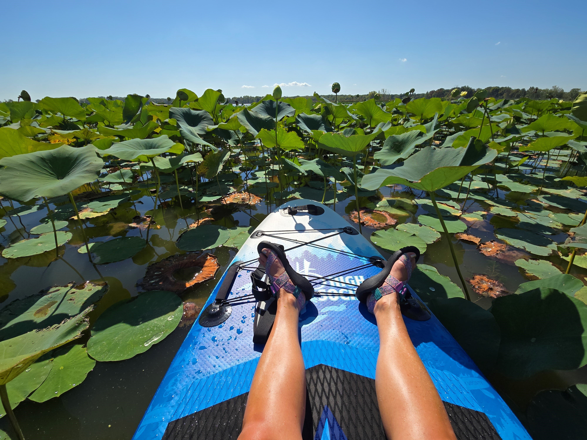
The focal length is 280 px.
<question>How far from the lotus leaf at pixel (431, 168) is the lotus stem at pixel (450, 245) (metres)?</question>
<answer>They're about 0.259 metres apart.</answer>
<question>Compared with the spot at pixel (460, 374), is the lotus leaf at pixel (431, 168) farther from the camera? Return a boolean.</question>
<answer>True</answer>
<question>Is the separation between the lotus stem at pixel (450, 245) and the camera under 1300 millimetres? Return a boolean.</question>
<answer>True</answer>
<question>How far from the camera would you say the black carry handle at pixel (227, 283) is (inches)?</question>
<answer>That's 34.6 inches.</answer>
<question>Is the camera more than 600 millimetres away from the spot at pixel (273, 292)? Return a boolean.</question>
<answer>True</answer>
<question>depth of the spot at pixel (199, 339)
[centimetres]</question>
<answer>It's 72.3 centimetres away.</answer>
